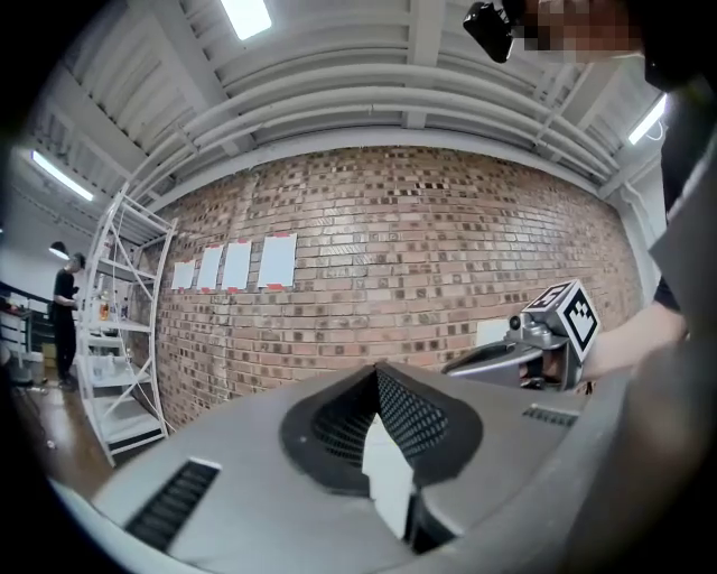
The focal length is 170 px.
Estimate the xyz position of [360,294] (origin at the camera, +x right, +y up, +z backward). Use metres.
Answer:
(-0.048, -0.060, -0.784)

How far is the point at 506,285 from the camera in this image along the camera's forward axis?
30.15 inches

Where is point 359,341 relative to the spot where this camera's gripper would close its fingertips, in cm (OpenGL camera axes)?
(-5.9, -21.8, -62.4)

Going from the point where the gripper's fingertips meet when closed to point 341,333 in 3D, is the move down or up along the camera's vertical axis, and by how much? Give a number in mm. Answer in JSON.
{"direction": "down", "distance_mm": 185}

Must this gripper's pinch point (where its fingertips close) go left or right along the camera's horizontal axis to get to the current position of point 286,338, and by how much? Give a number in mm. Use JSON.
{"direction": "left", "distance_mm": 417}

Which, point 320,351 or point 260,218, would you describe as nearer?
point 320,351

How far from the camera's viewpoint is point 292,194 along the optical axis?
0.948 meters

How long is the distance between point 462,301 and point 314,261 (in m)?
0.761

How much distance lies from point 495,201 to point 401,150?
2.399 ft

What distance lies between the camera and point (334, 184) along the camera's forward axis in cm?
95.0

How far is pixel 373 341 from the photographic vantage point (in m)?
0.732

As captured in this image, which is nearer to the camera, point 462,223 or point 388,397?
point 388,397

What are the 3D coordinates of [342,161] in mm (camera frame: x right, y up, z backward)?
(-192, 813, -999)

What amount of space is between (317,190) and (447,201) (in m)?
0.790

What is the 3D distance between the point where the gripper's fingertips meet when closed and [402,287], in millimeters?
691

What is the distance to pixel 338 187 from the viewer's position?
3.087ft

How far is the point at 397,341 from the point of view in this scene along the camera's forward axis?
72.8 cm

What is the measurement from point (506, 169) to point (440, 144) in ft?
1.885

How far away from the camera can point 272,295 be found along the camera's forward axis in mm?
798

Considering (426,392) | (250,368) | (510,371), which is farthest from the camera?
(250,368)

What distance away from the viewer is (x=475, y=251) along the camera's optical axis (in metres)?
0.816

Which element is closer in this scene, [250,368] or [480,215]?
[250,368]

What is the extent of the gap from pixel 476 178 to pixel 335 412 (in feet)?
4.531

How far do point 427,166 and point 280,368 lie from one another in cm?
146.7

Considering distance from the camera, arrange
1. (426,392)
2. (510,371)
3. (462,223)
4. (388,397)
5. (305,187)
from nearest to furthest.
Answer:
(426,392), (388,397), (510,371), (462,223), (305,187)

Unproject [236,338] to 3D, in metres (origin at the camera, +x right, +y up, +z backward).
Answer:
(-0.724, -0.307, -0.749)

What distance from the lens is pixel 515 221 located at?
85.6 centimetres
